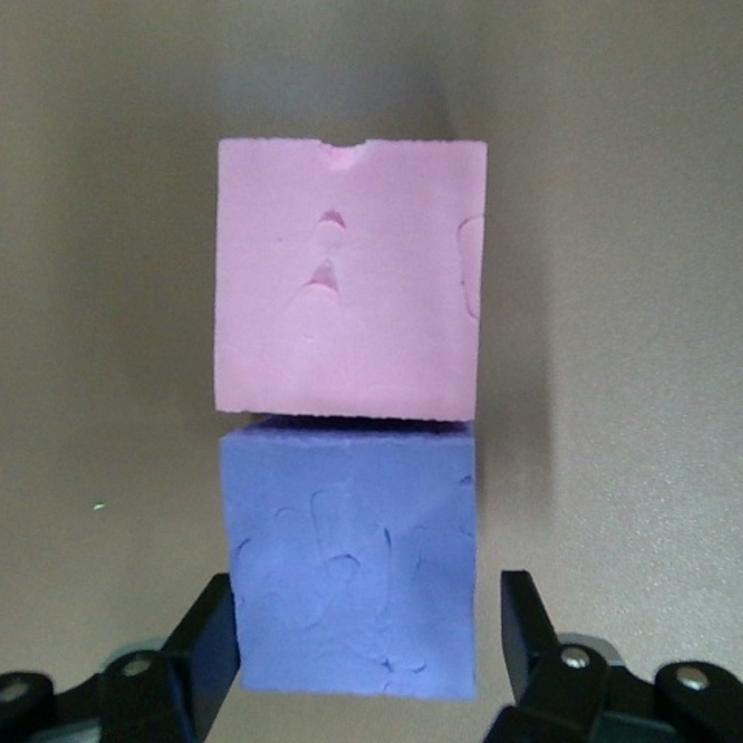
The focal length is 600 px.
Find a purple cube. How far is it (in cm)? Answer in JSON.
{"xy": [347, 587], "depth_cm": 13.9}
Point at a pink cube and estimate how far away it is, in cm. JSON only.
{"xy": [350, 277], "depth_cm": 13.4}
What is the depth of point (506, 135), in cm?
18.2
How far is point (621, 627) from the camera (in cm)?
18.8
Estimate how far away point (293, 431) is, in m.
0.144
